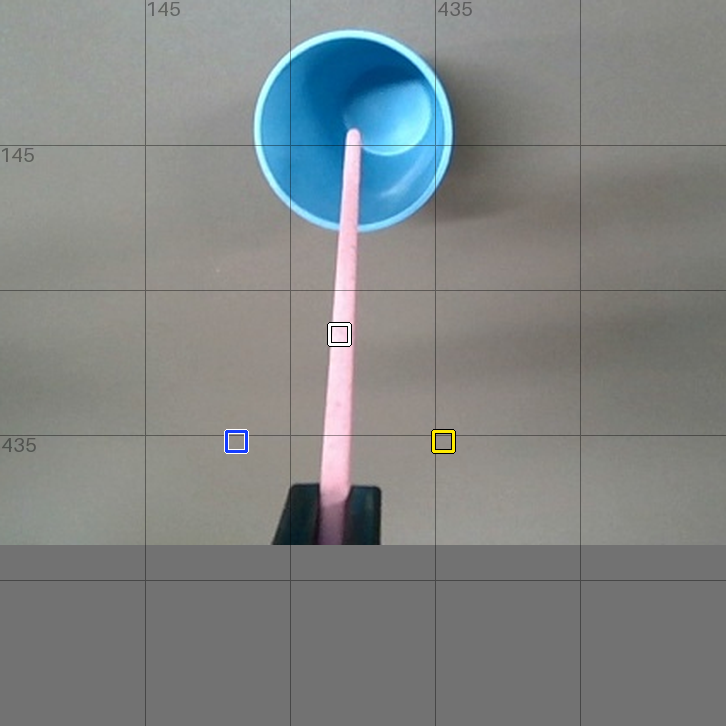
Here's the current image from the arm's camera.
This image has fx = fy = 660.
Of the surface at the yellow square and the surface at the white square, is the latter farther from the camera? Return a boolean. False
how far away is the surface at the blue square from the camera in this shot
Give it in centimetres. Estimated at 44.6 centimeters.
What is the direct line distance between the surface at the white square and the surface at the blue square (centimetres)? ~27.9 centimeters
